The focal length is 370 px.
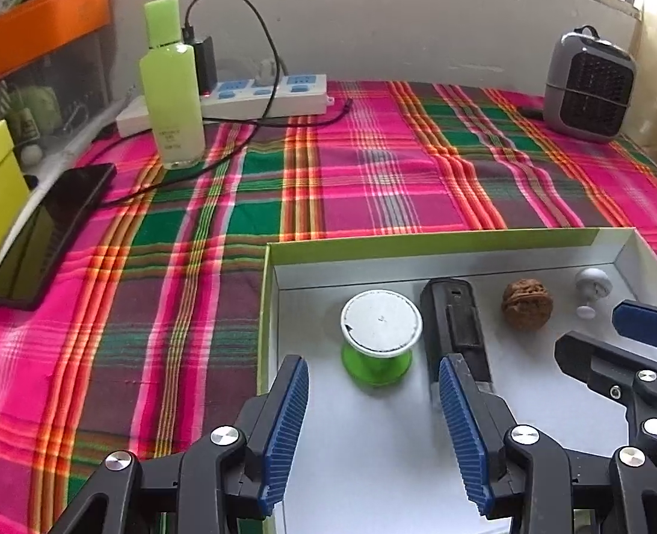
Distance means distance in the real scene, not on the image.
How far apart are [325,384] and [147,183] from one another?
0.804ft

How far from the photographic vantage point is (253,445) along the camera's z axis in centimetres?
7.7

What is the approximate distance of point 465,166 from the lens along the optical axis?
0.29m

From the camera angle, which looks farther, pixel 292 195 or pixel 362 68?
pixel 362 68

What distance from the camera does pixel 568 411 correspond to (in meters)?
0.15

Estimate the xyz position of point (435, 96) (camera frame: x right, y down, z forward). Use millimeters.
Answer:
(135, -225, 434)

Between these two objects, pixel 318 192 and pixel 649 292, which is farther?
pixel 318 192

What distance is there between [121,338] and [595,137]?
526mm

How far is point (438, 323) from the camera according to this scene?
167mm

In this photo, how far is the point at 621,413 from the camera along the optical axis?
0.14 m

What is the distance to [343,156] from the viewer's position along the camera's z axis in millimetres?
311

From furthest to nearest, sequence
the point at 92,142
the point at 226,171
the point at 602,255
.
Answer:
the point at 92,142 > the point at 226,171 > the point at 602,255

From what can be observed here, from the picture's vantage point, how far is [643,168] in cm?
33.1

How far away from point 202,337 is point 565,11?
71.3 centimetres

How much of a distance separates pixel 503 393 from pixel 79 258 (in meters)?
0.29

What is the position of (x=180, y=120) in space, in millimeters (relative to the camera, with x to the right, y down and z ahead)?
(-130, -124, 285)

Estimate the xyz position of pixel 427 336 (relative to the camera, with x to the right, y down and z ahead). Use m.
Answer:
(0.048, 0.034, 0.174)

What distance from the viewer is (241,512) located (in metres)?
0.07

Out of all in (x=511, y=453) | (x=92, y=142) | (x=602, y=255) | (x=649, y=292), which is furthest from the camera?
(x=92, y=142)

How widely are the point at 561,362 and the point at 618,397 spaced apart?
36 millimetres

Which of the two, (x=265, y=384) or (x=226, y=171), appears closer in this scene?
(x=265, y=384)

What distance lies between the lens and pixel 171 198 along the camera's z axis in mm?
281

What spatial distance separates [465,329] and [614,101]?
0.39 metres
